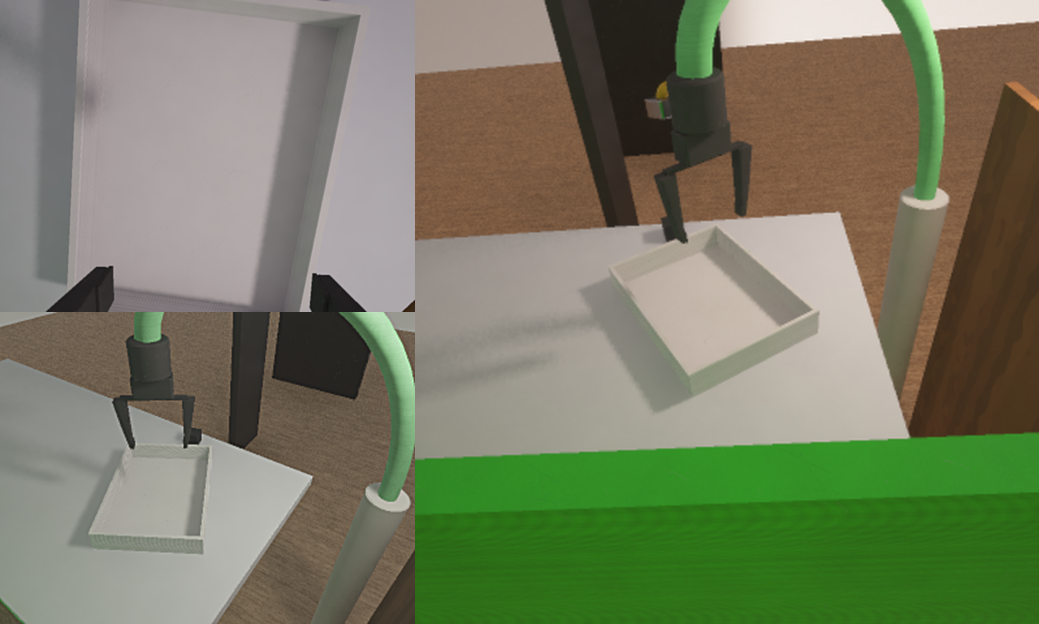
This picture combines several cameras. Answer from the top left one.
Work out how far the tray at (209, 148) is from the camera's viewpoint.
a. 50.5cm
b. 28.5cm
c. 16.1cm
b. 28.5cm
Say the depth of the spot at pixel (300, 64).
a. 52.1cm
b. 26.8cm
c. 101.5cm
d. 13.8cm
b. 26.8cm
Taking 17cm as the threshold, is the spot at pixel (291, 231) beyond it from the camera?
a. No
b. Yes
b. Yes
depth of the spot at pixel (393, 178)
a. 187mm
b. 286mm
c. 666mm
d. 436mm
b. 286mm
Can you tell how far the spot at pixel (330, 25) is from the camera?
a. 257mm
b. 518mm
a. 257mm
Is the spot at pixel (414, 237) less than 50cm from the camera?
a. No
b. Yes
b. Yes
